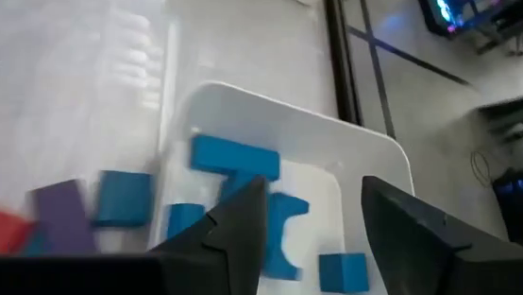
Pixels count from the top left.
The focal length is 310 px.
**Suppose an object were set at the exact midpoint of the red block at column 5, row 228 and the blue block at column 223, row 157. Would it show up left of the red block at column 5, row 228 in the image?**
No

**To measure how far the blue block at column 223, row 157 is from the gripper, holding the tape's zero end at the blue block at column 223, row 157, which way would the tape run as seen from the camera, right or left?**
Right

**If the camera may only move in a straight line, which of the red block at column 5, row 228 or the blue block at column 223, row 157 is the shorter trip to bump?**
The red block

